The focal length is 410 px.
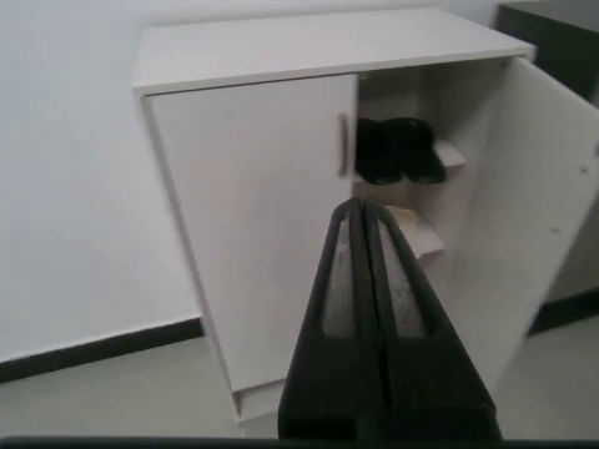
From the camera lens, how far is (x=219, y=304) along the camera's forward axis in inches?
24.50

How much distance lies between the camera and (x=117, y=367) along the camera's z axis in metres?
0.988

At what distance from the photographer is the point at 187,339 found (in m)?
1.030

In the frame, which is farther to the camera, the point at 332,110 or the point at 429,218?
the point at 429,218

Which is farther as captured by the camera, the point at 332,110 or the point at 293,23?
the point at 293,23

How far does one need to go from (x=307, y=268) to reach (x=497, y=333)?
380 millimetres

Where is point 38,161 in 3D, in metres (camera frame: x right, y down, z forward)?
(-0.428, -0.103, 0.704)

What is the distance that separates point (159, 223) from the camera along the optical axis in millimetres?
823

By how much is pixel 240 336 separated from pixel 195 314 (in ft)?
1.160

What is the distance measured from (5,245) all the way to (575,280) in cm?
115.7

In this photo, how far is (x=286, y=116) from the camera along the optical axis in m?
0.472

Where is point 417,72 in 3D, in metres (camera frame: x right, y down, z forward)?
(0.221, -0.285, 0.761)

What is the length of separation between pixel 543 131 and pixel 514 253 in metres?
0.201

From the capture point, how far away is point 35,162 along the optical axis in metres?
0.704

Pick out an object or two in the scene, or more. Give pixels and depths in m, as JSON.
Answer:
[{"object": "cabinet", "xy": [318, 45], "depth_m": 0.507}]

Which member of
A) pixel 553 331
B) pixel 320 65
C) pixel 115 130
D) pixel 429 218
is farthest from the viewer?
pixel 553 331

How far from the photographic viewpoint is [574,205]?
507mm

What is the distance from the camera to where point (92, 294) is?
2.930ft
